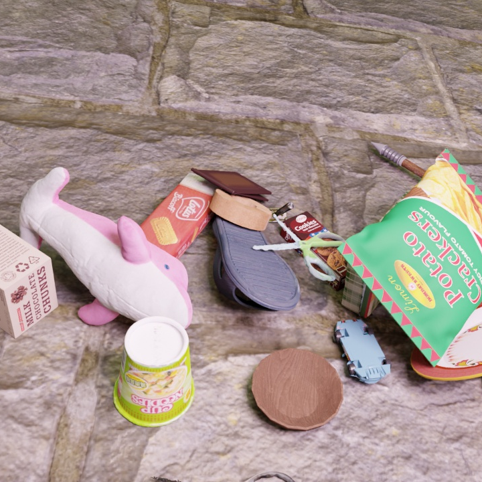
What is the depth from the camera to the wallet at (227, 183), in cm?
100.7
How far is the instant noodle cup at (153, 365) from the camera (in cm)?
72.3
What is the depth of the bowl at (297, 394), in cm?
77.8
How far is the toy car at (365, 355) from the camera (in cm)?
84.3
